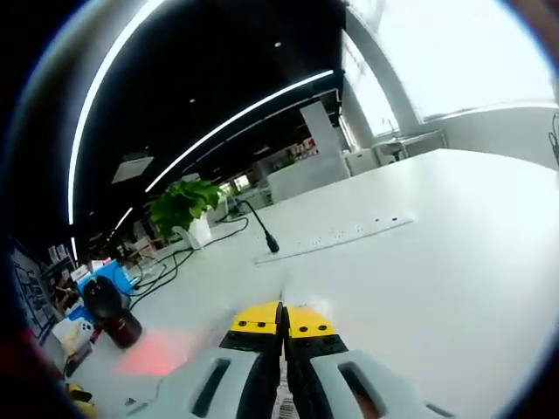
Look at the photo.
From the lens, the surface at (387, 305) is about 5.4in away.
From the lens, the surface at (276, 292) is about 9.1in away.
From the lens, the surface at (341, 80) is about 141.7in away.
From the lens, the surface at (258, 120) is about 164.2in away.
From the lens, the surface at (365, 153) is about 96.4in away.
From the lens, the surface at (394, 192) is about 15.2in away.
